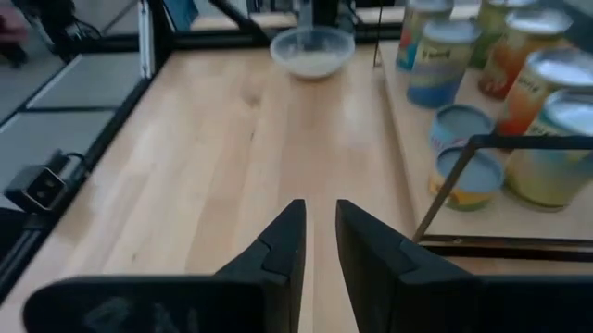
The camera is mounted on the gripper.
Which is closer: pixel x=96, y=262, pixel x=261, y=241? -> pixel x=261, y=241
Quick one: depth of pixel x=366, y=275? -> 3.1 in
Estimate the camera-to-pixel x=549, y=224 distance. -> 11.4 in
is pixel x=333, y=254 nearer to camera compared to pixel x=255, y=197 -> yep
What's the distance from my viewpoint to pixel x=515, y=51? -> 14.4 in
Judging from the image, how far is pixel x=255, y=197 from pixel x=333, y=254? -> 4.9 in
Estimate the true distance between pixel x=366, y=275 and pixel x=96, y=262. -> 14.3 in
